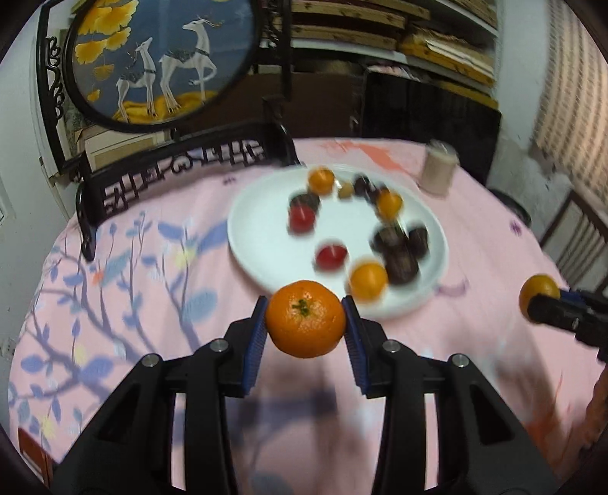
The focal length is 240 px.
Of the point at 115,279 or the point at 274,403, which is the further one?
the point at 115,279

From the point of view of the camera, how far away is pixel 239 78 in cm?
28.6

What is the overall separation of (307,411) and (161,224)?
28.3 cm

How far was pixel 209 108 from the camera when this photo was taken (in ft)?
0.957

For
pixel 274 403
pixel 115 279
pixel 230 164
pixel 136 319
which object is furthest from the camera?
pixel 230 164

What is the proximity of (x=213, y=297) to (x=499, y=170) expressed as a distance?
1713 millimetres

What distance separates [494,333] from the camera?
0.602 ft

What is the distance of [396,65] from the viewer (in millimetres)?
861

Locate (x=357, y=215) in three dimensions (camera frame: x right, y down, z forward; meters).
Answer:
(0.071, -0.042, 0.308)

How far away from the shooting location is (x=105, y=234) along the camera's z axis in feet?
0.873

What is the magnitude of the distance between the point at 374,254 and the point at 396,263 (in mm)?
40

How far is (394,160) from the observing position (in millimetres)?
469

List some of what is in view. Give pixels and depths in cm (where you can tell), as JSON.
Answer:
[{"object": "pink floral cloth", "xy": [132, 289], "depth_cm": 20.7}, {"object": "white plate", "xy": [262, 213], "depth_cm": 29.0}, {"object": "tangerine", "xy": [305, 319], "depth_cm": 9.9}, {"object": "black-framed round deer screen", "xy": [159, 59]}]

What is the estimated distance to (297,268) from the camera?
0.239m

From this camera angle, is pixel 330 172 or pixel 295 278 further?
pixel 330 172

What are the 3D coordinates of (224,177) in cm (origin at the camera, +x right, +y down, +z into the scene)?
(-13.6, -11.9, 37.5)

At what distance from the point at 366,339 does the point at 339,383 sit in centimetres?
10.5

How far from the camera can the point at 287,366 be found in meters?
0.171
